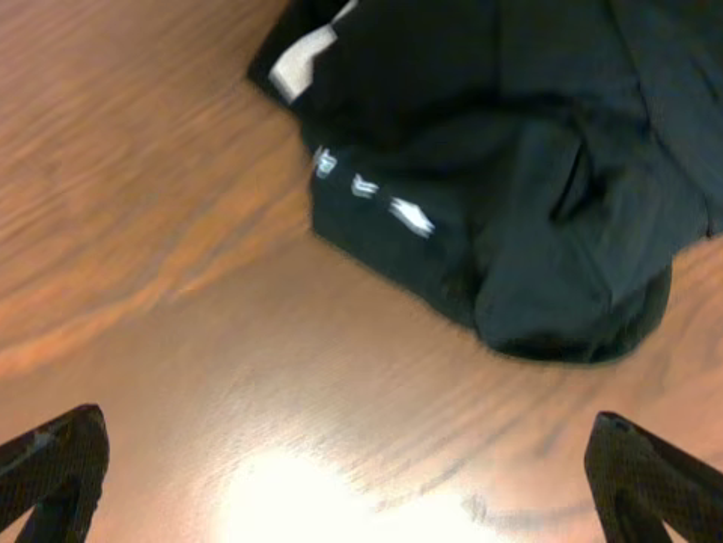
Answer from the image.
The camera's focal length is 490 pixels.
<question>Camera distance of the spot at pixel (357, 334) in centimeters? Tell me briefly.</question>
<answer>The depth is 28 cm.</answer>
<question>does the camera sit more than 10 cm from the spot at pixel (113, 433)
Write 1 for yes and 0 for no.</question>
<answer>1</answer>
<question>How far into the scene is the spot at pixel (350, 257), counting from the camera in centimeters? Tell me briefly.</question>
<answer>Approximately 27 cm.</answer>
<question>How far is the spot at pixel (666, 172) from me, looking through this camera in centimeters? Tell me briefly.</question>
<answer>Its depth is about 20 cm.</answer>
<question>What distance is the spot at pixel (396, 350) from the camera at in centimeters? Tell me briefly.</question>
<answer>The camera is 28 cm from the spot at pixel (396, 350).</answer>
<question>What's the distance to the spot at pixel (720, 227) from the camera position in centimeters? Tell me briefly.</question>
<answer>Somewhere near 22 cm.</answer>
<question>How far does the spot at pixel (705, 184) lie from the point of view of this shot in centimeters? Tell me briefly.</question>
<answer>Around 21 cm.</answer>
